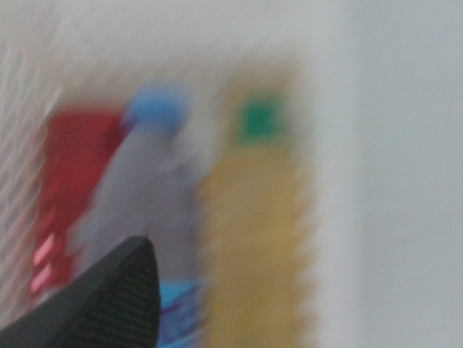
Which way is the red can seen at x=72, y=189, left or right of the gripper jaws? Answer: left
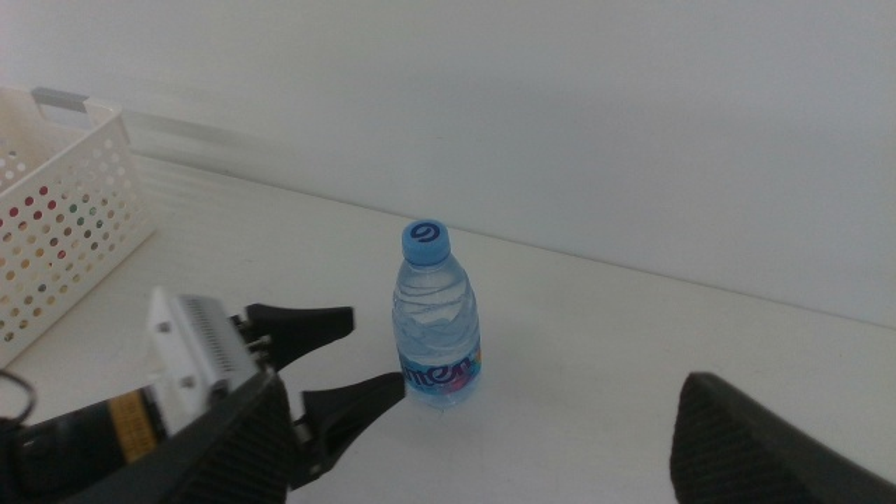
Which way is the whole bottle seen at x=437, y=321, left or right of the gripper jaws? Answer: left
